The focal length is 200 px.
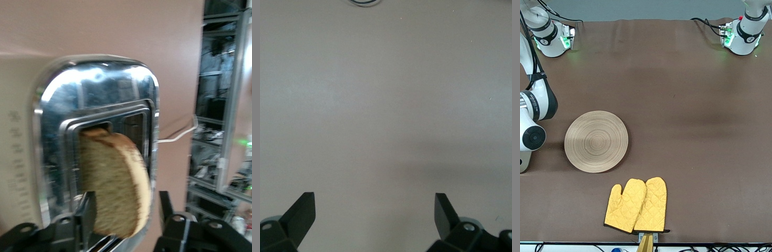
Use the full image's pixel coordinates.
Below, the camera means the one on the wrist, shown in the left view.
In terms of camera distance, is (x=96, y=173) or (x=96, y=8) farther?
(x=96, y=8)

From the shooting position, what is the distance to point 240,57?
1203 mm

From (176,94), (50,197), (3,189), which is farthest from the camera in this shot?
(176,94)

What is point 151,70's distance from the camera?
51.5cm

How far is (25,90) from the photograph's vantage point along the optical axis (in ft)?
0.48

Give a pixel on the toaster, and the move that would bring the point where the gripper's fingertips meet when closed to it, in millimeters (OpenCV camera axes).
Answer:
(97,99), offset (-25, -82, 6)

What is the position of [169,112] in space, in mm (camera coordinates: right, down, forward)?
(134, -41, 620)

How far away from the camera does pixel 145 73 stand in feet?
0.70

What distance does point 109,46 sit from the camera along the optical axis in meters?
0.40

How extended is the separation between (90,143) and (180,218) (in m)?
0.10

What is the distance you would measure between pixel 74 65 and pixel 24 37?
0.610ft

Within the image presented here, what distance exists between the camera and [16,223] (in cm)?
20.1

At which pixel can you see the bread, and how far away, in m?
(113,189), 0.174 m

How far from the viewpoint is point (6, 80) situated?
179 mm

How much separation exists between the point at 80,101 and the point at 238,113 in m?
1.47

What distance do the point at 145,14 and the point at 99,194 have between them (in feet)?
1.38

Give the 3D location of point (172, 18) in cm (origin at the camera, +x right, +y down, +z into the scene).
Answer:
(12.2, -28.8, 53.2)

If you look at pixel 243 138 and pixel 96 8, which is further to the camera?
pixel 243 138

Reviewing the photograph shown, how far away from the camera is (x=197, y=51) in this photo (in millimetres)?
678
